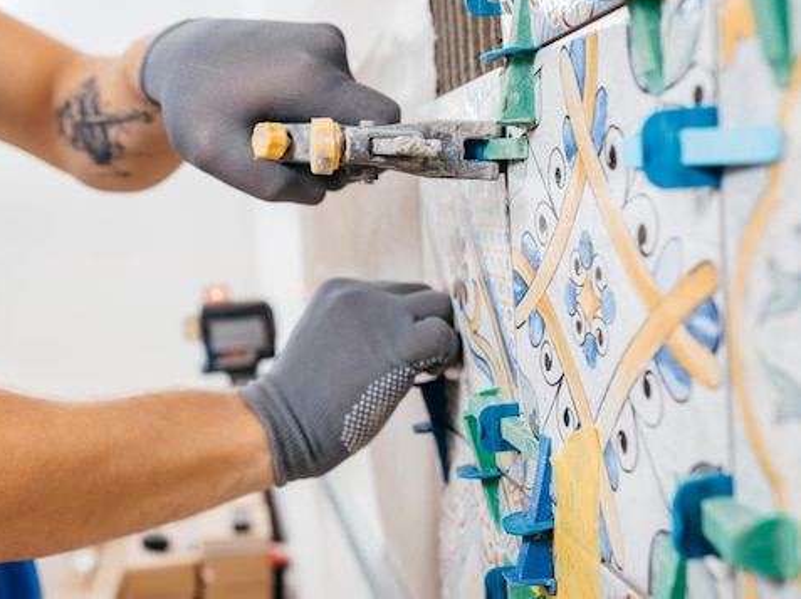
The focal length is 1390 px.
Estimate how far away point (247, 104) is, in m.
0.92
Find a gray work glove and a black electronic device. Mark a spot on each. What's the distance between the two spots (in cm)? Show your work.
Gray work glove: at (249, 94), depth ≈ 91.5 cm
Black electronic device: at (237, 336), depth ≈ 165.8 cm
Offset in the image plane ≈ 20.0 cm
Depth offset = 165.8 - 91.5 = 74.3 cm
Straight-line distance = √(offset in the image plane² + depth offset²) = √(20.0² + 74.3²) = 76.9 cm
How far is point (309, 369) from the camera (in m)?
0.92
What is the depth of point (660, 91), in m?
0.66
